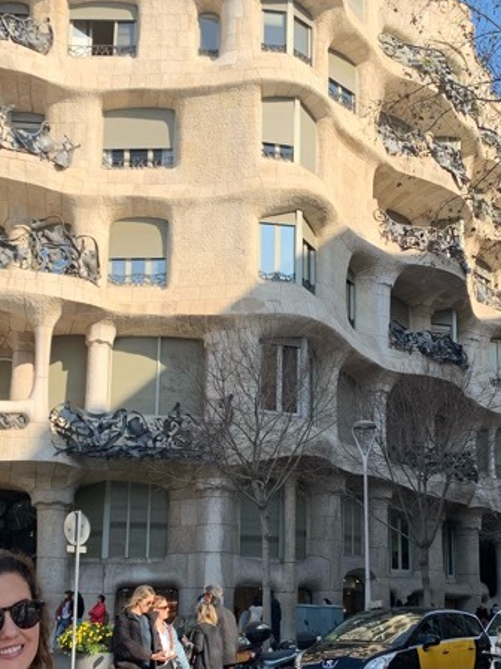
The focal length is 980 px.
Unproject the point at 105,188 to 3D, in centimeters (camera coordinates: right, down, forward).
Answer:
(-424, -423, 2926)

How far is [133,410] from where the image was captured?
28.1m

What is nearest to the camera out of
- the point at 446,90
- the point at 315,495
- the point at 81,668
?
the point at 446,90

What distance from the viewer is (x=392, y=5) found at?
37.2 m

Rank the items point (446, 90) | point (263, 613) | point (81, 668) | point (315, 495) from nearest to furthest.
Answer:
point (446, 90)
point (81, 668)
point (263, 613)
point (315, 495)

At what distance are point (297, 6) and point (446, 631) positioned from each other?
2165 cm

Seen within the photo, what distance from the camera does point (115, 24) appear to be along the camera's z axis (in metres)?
31.4

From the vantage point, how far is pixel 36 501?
2679 centimetres

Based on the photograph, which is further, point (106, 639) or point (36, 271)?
point (36, 271)

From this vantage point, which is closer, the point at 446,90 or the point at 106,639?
the point at 446,90

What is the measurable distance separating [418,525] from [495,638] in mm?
16215

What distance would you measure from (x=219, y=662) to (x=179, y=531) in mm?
17283

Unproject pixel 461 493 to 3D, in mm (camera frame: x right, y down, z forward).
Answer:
(7524, 5685, 34375)

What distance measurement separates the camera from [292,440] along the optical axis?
2624cm

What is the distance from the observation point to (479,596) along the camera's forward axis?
36.5m

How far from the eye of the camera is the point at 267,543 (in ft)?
81.8

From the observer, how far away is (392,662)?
14214 millimetres

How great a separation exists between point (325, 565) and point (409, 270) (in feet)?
37.5

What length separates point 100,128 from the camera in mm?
30174

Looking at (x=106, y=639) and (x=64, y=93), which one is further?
(x=64, y=93)

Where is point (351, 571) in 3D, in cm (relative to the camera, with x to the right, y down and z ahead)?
(323, 761, 3082)

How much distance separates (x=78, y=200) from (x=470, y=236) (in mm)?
18510

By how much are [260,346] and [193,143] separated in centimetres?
666
